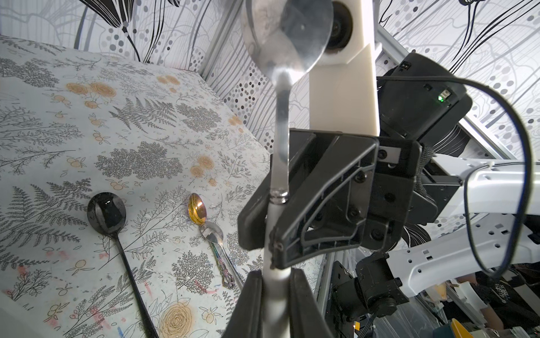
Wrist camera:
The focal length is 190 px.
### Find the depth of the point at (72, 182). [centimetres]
~26.0 centimetres.

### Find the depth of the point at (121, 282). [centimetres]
~22.9 centimetres.

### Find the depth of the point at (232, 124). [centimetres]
~63.1 centimetres.

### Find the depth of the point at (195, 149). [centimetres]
~45.1 centimetres.

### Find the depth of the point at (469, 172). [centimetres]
~21.5 centimetres.

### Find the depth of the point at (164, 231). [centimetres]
~29.5 centimetres.

